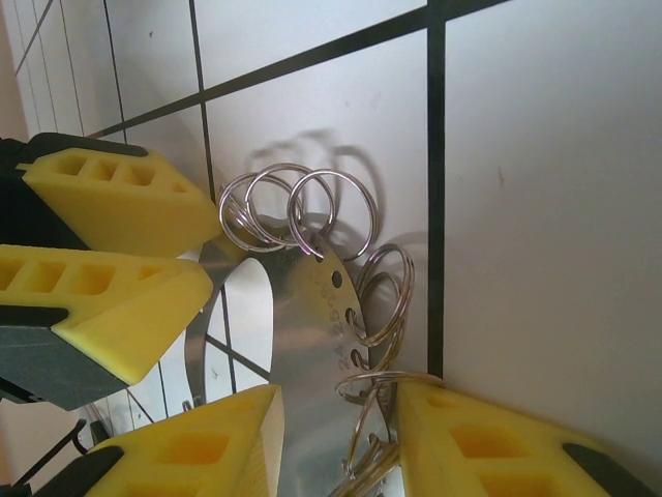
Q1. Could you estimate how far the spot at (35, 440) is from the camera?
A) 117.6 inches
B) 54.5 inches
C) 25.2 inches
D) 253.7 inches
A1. C) 25.2 inches

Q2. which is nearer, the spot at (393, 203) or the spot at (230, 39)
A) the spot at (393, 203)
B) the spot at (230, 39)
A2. A) the spot at (393, 203)

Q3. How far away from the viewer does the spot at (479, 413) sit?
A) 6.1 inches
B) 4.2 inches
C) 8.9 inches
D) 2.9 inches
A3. D) 2.9 inches

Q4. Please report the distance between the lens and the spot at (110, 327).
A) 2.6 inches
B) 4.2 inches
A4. B) 4.2 inches

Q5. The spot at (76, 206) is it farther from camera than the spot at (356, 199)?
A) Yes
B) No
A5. A) Yes

